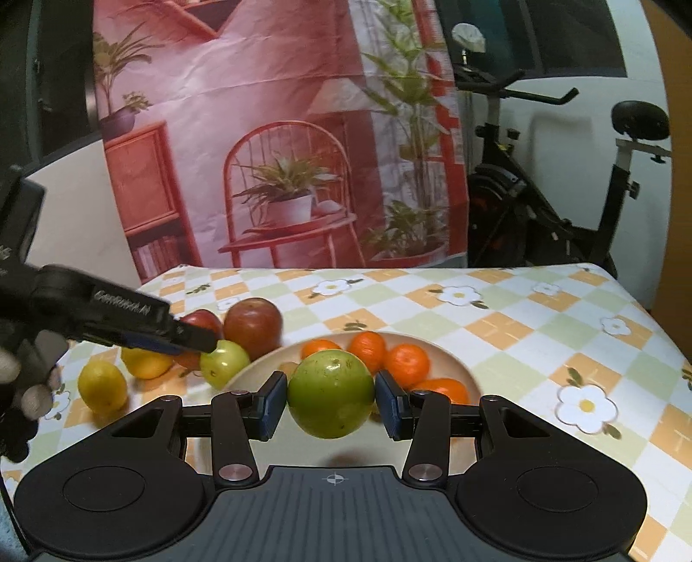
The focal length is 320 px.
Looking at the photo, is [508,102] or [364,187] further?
[508,102]

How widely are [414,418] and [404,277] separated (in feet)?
1.251

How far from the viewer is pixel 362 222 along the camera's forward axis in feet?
3.563

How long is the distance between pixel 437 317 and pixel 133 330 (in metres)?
0.293

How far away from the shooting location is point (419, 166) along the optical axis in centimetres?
107.4

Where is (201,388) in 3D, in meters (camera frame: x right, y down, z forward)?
(-0.129, 0.085, 0.292)

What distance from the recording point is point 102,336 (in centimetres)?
19.6

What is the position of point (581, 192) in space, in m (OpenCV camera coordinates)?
(1.002, -0.442, 0.951)

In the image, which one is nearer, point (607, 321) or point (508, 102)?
point (607, 321)

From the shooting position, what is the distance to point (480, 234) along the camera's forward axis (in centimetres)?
126.2

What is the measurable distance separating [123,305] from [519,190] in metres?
1.245

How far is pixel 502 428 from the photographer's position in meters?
0.069

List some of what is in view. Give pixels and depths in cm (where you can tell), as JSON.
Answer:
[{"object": "green apple", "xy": [331, 394], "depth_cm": 12.5}, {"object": "beige plate", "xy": [467, 368]}]

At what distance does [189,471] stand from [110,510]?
20mm

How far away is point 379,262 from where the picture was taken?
116.4 centimetres

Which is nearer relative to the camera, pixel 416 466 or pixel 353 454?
pixel 416 466

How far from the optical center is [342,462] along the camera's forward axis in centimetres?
19.2

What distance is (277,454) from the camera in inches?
8.10
